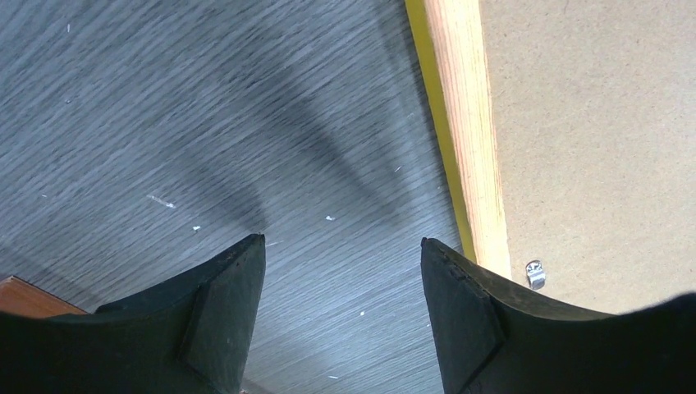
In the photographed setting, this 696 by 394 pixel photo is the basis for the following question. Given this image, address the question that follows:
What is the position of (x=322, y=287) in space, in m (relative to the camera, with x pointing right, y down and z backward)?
(-0.013, 0.045, -0.182)

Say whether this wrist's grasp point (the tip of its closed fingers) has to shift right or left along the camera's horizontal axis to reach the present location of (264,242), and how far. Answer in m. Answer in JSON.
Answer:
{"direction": "left", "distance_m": 0.033}

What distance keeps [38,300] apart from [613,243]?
27.3 cm

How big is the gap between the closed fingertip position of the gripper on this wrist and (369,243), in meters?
0.022

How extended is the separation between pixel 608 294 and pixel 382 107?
184 mm

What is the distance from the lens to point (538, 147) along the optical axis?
0.448 ft

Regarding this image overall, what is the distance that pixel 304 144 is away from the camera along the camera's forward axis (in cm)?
13.3

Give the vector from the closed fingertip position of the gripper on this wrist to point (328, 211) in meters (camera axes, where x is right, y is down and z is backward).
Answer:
(-0.006, -0.013, -0.003)

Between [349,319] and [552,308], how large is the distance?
5.56 inches

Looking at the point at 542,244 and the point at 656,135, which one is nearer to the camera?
the point at 656,135

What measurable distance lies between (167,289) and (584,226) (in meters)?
0.177

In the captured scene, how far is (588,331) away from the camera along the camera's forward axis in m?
0.047

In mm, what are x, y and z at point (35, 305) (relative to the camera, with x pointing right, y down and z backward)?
(-135, 46, -152)

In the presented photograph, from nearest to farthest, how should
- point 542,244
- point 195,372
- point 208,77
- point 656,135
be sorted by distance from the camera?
point 195,372
point 208,77
point 656,135
point 542,244

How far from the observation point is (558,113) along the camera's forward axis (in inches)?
5.12

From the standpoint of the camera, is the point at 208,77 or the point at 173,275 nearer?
the point at 208,77

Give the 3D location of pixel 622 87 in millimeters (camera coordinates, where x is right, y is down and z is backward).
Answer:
(100, -41, -128)

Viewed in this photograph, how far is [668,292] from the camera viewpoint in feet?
0.702

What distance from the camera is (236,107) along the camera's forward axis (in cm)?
12.1

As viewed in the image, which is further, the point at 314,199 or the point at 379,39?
the point at 314,199

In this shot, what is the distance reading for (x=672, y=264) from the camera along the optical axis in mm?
199

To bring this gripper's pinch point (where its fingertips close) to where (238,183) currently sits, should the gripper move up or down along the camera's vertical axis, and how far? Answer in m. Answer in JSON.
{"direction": "up", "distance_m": 0.024}

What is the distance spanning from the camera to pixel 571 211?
16.0cm

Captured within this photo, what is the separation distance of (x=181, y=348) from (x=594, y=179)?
0.165 metres

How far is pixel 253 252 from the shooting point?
5.16 inches

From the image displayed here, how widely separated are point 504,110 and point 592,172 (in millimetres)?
57

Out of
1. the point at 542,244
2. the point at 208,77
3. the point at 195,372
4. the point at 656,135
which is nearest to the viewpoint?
the point at 195,372
